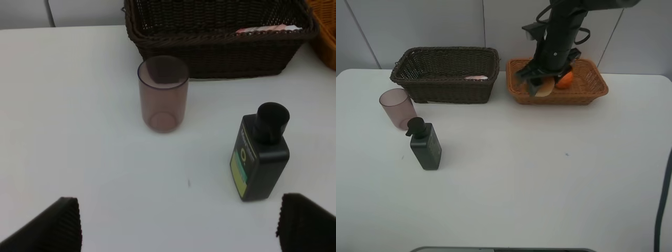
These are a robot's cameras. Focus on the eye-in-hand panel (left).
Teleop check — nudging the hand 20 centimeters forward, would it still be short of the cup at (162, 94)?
yes

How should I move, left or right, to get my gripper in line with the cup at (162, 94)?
left

